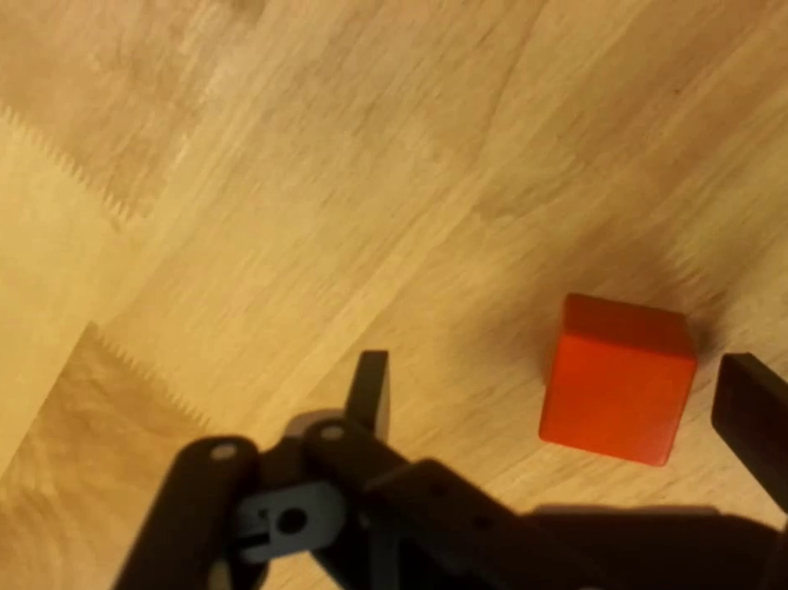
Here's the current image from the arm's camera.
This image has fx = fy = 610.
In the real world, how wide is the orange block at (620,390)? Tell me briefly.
My estimate is 3.3 cm.
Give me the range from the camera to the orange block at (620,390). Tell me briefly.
Its depth is about 15.1 cm.
